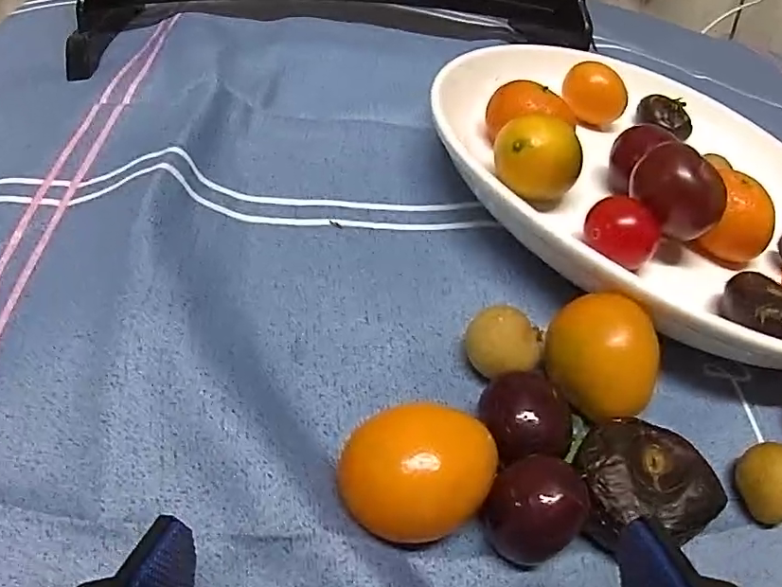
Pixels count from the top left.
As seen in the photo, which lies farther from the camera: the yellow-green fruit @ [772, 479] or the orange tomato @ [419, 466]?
yellow-green fruit
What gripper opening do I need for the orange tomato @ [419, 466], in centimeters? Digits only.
3.5
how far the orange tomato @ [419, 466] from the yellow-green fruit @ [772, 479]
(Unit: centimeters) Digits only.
11.6
